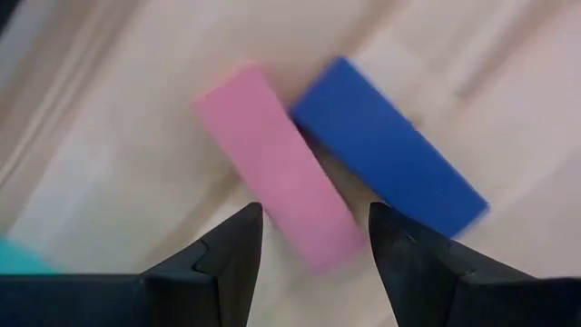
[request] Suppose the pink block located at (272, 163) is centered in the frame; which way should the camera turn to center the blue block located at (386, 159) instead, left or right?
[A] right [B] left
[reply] [A]
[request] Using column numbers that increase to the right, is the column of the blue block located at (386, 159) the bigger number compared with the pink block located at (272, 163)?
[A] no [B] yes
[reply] [B]
